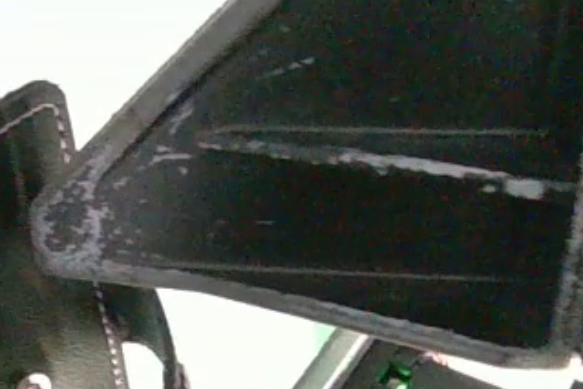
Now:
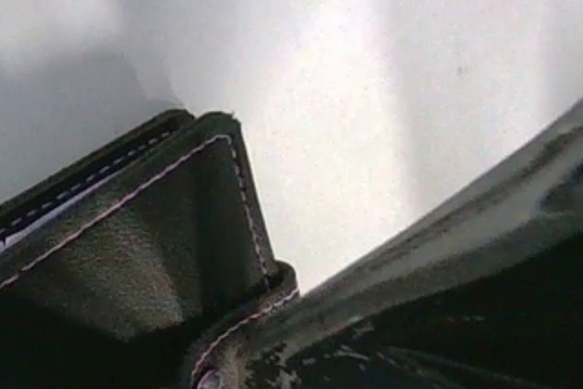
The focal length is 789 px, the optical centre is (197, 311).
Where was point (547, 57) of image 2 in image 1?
hidden
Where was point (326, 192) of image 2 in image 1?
hidden
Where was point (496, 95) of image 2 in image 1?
hidden
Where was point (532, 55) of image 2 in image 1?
hidden
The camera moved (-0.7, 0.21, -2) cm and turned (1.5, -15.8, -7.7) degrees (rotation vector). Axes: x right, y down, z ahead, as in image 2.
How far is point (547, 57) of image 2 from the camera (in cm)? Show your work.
Match in image 1: hidden, so can't triangulate
Depth ≈ 20.5 cm
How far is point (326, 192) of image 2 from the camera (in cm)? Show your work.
Match in image 1: hidden, so can't triangulate
Depth ≈ 17.8 cm
